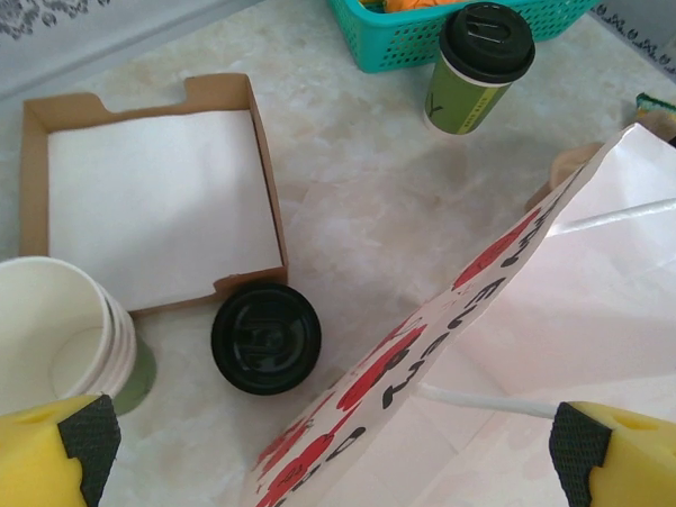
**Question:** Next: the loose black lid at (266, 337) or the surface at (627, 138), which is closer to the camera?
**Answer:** It looks like the surface at (627, 138) is nearer.

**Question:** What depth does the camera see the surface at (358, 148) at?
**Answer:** Around 48.2 centimeters.

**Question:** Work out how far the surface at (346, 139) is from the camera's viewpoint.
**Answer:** It's about 48.5 centimeters away.

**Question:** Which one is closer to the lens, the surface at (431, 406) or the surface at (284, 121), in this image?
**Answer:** Looks like the surface at (431, 406).

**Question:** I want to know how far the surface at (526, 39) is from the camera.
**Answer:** It's 39.8 centimeters away.

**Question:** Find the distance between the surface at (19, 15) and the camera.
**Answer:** It's about 43.4 centimeters away.

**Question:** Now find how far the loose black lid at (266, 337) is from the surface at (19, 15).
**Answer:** Roughly 40.6 centimeters in a straight line.

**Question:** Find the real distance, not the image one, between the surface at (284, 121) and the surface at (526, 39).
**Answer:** Roughly 24.9 centimeters.

